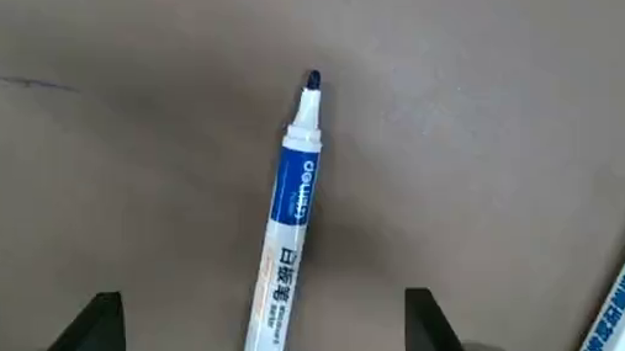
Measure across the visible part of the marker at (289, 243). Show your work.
Physical size ≈ 1.6 cm
Edges: (264, 239), (304, 246)
Size in pixels = √((304 − 264)² + (246 − 239)²) = 41 px
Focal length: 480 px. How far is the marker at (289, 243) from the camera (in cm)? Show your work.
Distance = focal length × physical size ÷ size in pixels = 480 × 1.6 ÷ 41 = 18.7 cm
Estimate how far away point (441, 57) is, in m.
0.184
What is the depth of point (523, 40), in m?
0.183
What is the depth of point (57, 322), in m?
0.199
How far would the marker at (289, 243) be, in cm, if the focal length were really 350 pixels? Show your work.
Distance = focal length × physical size ÷ size in pixels = 350 × 1.6 ÷ 41 = 13.7 cm
